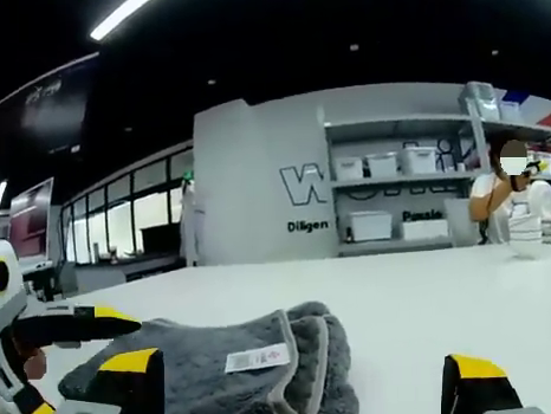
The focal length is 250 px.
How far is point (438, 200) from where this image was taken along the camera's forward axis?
2.353 meters

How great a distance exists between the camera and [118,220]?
4577 millimetres

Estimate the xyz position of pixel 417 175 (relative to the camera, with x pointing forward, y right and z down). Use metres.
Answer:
(1.899, 1.206, -0.306)

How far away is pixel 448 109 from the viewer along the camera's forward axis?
2.362 metres

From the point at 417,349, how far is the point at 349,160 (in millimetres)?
2184

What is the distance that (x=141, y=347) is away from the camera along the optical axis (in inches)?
8.34

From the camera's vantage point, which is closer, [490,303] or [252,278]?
[490,303]

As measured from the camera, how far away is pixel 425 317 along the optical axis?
0.934ft

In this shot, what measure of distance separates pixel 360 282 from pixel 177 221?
155.02 inches

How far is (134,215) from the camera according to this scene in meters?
4.425

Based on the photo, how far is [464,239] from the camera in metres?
1.191

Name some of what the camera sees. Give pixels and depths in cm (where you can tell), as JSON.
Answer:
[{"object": "small white label", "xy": [258, 358], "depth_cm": 17.2}, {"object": "person", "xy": [509, 202]}, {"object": "smooth white desk", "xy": [473, 303], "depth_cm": 28.4}]

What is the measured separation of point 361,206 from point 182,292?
2.336 metres

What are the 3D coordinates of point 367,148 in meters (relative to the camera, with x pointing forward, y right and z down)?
(2.652, 1.013, -0.686)

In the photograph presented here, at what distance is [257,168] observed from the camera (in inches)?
118.83

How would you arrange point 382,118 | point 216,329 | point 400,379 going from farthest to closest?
point 382,118 → point 216,329 → point 400,379

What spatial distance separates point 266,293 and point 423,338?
38.3 cm

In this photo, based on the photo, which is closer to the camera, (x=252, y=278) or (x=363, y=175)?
(x=252, y=278)
